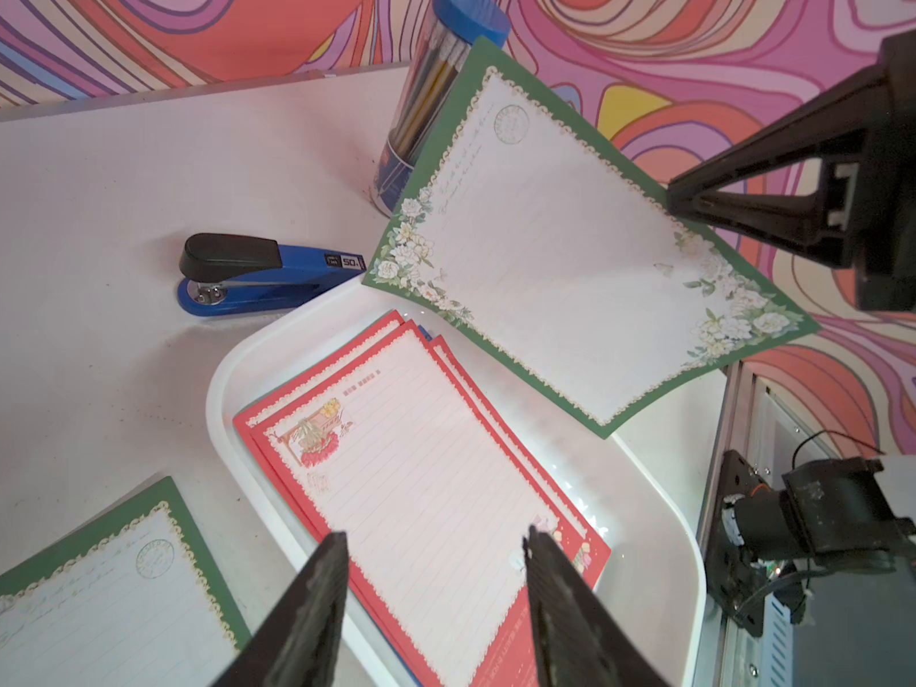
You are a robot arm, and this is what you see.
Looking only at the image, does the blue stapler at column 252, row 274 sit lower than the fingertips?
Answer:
no
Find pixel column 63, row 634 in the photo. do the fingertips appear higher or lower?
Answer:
higher
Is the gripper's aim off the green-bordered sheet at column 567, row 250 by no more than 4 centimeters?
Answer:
no
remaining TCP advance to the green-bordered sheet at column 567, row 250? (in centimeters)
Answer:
18.2
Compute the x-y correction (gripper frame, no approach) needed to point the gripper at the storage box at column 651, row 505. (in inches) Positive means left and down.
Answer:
(-7.4, 7.3)
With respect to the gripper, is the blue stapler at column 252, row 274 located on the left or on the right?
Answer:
left
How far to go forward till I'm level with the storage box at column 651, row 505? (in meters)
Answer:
0.175
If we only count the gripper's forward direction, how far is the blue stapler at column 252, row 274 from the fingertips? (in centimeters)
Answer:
22.6
